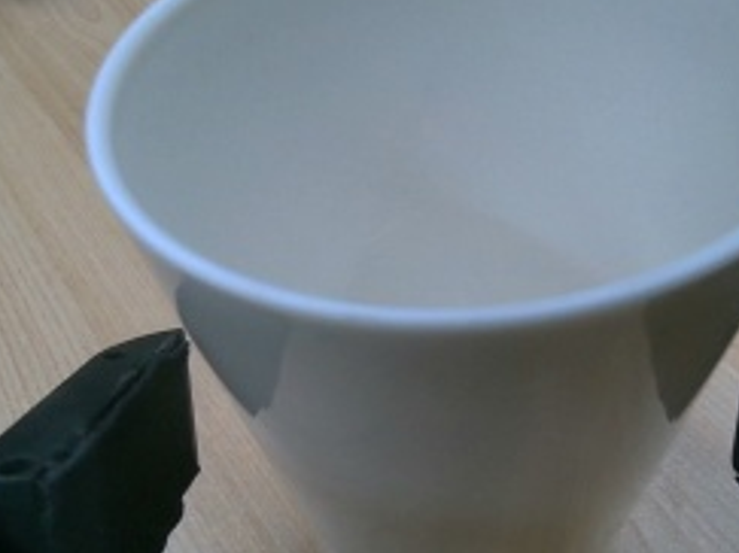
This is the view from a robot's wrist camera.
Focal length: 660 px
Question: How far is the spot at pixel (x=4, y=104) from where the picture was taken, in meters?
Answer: 0.274 m

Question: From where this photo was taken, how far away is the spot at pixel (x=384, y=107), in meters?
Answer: 0.105 m

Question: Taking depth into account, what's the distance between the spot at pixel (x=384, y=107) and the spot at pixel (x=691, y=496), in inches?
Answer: 4.1 in

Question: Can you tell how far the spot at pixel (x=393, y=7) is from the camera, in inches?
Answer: 4.3 in

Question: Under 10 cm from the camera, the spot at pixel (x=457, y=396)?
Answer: Yes

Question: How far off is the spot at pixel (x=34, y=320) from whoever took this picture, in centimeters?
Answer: 19.4 cm

